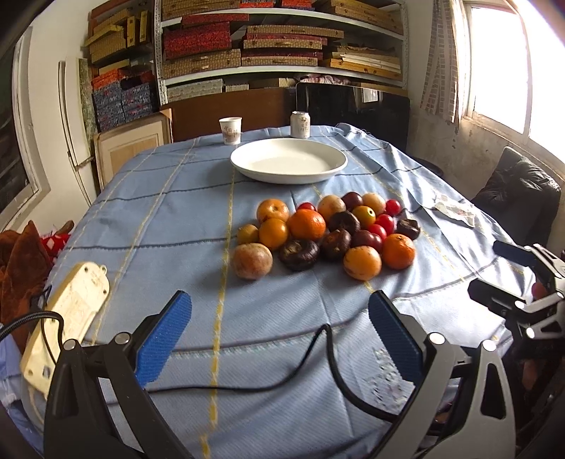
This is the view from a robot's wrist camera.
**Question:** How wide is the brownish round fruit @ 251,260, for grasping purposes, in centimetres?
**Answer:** 4 cm

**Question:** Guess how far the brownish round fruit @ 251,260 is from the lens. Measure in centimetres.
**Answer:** 22 cm

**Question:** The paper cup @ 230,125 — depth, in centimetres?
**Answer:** 60 cm

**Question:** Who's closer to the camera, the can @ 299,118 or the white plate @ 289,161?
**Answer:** The white plate

